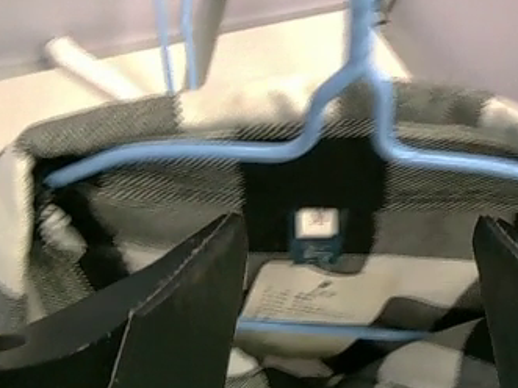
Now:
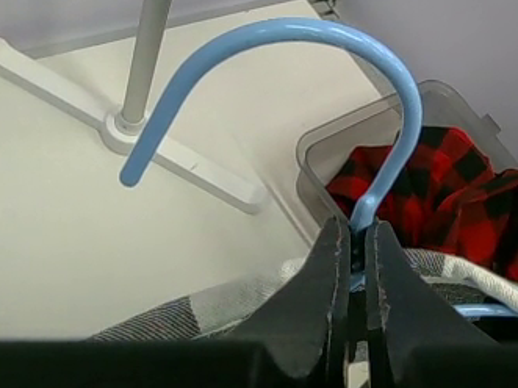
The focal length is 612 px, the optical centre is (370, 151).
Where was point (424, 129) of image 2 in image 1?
hidden
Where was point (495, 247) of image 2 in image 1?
out of view
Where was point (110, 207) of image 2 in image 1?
hidden
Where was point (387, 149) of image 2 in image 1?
hidden
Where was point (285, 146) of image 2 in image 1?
hidden
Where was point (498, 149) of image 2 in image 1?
out of view
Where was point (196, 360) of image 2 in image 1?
on the gripper
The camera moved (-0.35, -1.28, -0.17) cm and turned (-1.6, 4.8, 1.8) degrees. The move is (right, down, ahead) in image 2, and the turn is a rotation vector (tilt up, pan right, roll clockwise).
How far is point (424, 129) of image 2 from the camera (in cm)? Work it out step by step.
Match in image 1: hidden, so can't triangulate
Estimated depth ≈ 81.3 cm
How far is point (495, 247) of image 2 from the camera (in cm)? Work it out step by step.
Match in image 1: out of view, so can't triangulate
Estimated depth ≈ 67.3 cm
